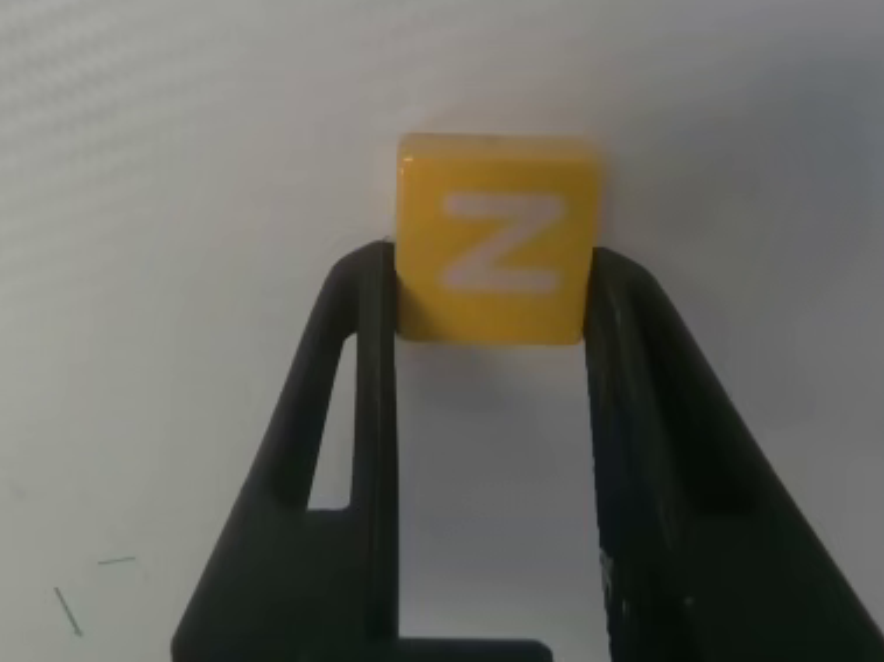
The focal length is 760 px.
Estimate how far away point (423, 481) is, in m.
0.149
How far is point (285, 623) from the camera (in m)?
0.069
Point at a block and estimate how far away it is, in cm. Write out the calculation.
Location: (497, 194)
Edge pixels: (494, 341), (500, 138)
Apparent size = √((500 − 494)² + (341 − 138)²) = 203 px
Real size ≈ 3.2 cm
Depth = focal length × real size ÷ apparent size = 760 × 3.2 ÷ 203 = 12.0 cm
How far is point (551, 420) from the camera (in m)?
0.144
